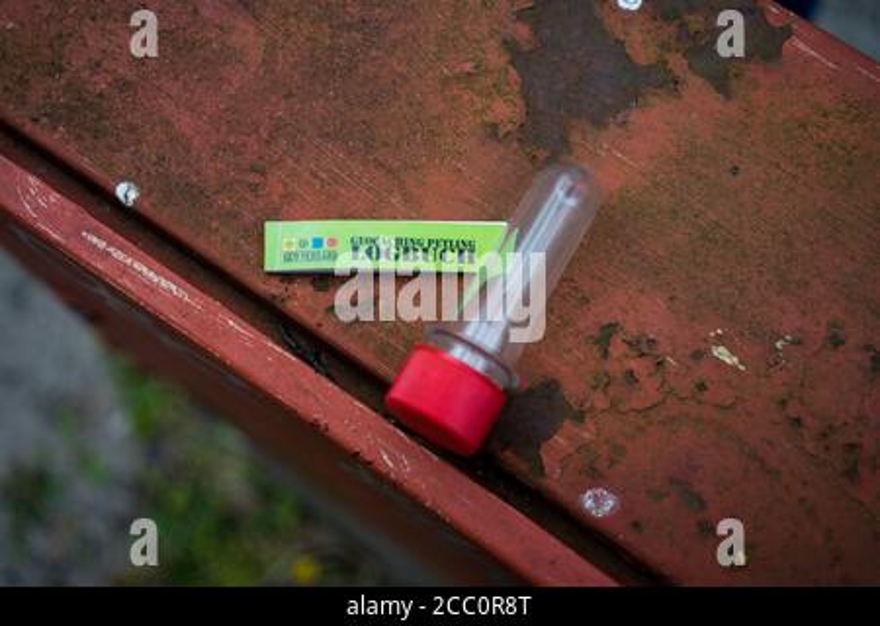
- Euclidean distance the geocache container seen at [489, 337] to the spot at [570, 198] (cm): 6
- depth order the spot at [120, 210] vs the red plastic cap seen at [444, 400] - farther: spot at [120, 210]
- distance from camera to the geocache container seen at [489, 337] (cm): 43
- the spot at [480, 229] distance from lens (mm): 455
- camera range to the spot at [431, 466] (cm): 43
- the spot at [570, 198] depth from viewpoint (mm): 462
